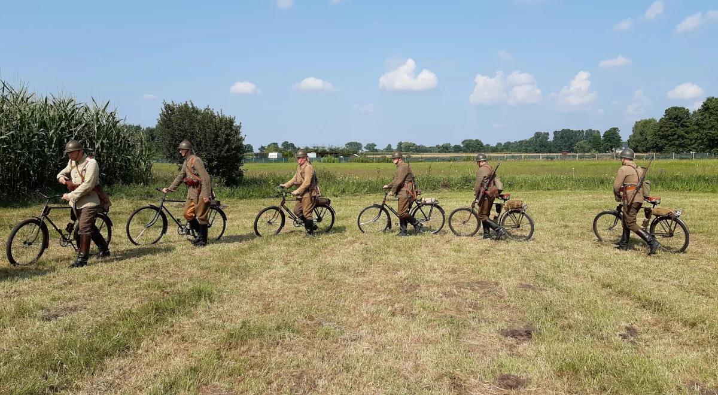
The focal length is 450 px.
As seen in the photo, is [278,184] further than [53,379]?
Yes

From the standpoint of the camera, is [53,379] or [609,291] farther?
[609,291]

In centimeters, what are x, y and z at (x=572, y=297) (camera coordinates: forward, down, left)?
(570, 127, -273)

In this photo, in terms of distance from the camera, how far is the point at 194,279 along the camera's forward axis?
6.46m

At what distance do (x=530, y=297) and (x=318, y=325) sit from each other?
2.83 metres

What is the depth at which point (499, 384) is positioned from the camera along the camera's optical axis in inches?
143

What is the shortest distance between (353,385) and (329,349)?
695 millimetres

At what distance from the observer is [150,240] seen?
898 cm

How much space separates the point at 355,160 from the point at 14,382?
56775 mm

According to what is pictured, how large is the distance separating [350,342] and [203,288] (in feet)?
8.15

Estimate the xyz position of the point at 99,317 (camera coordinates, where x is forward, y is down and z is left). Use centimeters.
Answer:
(484, 130, 282)

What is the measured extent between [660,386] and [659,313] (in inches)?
76.0

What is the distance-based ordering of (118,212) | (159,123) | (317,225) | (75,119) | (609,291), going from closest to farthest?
(609,291)
(317,225)
(118,212)
(75,119)
(159,123)

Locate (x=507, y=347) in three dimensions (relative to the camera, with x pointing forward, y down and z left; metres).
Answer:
(4.31, 1.45, -1.43)

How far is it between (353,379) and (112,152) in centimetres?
1592

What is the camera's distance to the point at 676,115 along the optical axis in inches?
3093

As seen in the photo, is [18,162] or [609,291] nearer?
[609,291]

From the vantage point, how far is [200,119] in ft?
62.3

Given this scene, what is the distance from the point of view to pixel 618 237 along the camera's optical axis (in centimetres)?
976

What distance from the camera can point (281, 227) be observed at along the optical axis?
1002 cm

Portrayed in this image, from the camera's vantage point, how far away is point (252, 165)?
153ft

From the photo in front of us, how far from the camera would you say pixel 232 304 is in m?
5.41

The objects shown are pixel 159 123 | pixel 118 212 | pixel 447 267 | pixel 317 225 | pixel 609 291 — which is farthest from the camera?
pixel 159 123
